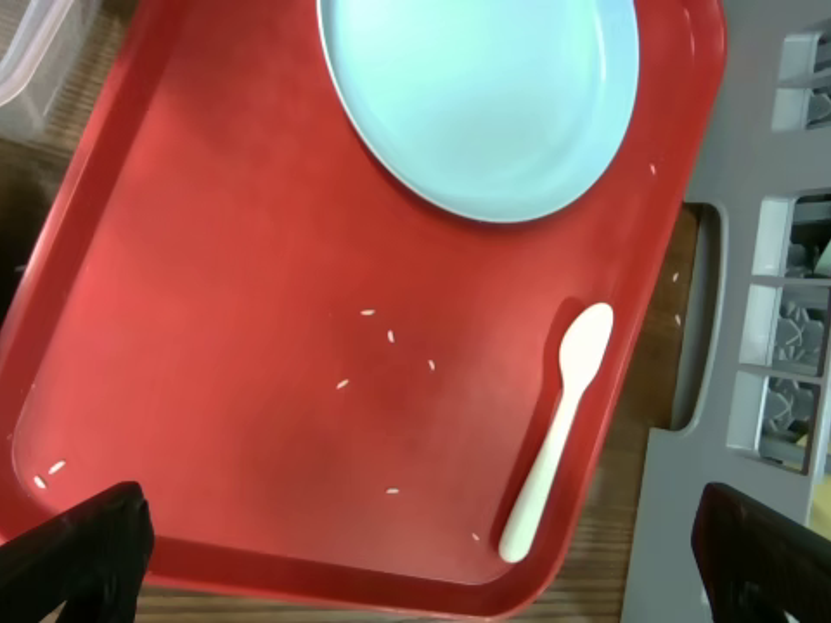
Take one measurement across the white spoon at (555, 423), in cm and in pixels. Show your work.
Real size ~ 15.7 cm
Opposite edges: (506, 559), (599, 303)
Apparent size = sqrt((599 - 506)**2 + (559 - 303)**2) = 272 px
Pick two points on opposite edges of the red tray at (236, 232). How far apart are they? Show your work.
Real size ~ 29.9 cm
Opposite edges: (68, 176), (627, 361)
Apparent size = sqrt((627 - 68)**2 + (361 - 176)**2) = 589 px
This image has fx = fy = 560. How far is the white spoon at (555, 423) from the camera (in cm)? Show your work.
Depth = focal length * real size / apparent size = 560 * 15.7 / 272 = 32.3 cm
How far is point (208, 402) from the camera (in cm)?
24.8
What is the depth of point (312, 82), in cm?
25.7
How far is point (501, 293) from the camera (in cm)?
31.2
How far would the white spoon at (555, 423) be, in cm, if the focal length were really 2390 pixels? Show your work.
Depth = focal length * real size / apparent size = 2390 * 15.7 / 272 = 138.0 cm
